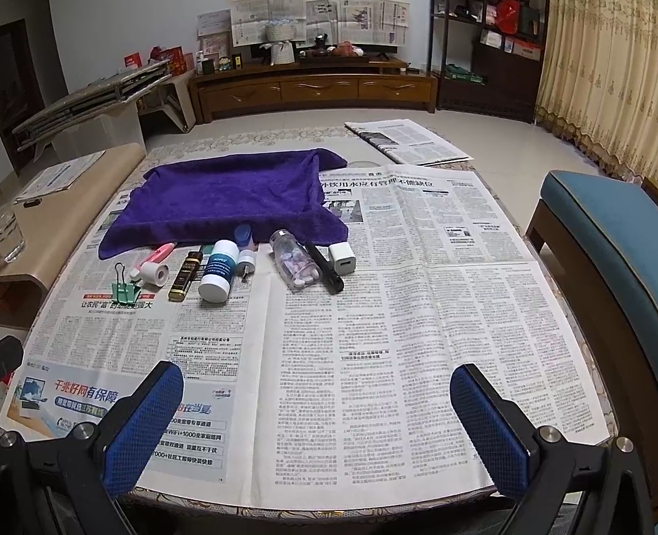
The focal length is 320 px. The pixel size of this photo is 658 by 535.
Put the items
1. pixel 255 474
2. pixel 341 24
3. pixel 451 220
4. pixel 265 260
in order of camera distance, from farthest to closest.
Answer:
1. pixel 341 24
2. pixel 451 220
3. pixel 265 260
4. pixel 255 474

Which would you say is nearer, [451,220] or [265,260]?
[265,260]

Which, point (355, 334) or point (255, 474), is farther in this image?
point (355, 334)

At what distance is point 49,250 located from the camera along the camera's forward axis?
1.265ft

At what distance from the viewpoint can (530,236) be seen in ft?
3.076

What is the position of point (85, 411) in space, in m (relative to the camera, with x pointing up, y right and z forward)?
(-0.158, -0.267, 0.242)

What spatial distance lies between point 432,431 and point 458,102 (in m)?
2.591

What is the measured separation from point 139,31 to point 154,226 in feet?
8.907

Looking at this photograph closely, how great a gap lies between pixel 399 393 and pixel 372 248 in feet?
0.668

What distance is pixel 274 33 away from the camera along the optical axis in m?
1.716

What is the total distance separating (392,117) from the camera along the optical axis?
2.004 metres

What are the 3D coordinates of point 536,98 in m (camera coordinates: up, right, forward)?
(1.516, 1.869, 2.067)

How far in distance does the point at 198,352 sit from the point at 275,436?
0.126 metres

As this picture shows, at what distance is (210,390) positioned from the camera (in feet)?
0.904

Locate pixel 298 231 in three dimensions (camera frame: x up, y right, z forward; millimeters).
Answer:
(48, -40, 417)

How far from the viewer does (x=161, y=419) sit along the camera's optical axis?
0.270 feet

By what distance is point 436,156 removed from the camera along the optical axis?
0.617 metres

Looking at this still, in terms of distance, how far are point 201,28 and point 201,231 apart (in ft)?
8.358

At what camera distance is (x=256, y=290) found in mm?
367

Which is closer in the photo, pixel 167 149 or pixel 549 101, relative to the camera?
pixel 167 149

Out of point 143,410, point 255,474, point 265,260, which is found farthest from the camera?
point 265,260

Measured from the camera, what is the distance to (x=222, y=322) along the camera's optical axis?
0.333 m

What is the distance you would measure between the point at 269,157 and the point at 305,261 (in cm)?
29.4
